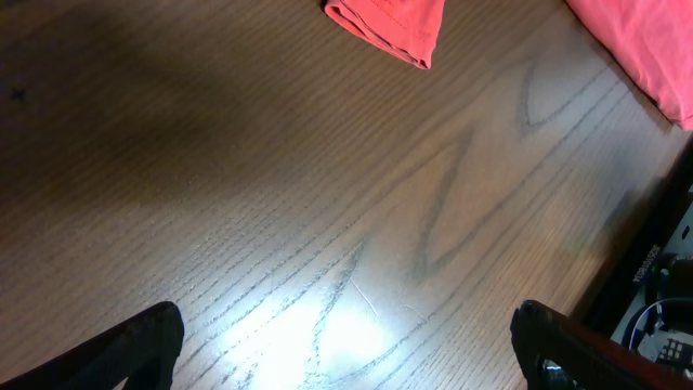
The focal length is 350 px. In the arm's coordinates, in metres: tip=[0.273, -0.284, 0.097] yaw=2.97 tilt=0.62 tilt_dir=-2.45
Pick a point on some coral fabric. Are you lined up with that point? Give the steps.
Coral fabric: pixel (641, 27)
Where the gripper would land if lowered straight down: (264, 256)
Gap right in the picture ≈ 0.326 m
Gap up in the picture ≈ 0.187 m
Picture right, in the arm's axes = (cos(yaw), sin(yaw)) = (cos(2.97), sin(2.97)) = (-0.985, 0.171)
Picture up, in the arm's axes = (-sin(yaw), cos(yaw)) = (-0.171, -0.985)
Move = gap right × picture right + gap up × picture up = 0.326 × (-0.985, 0.171) + 0.187 × (-0.171, -0.985) = (-0.353, -0.128) m
Goal = tip + move = (0.273, -0.284) + (-0.353, -0.128) = (-0.080, -0.412) m
Distance to move = √((-0.353)² + (-0.128)²) = 0.375 m
Lined up (within 0.02 m)? 0.375 ≥ 0.02, so no
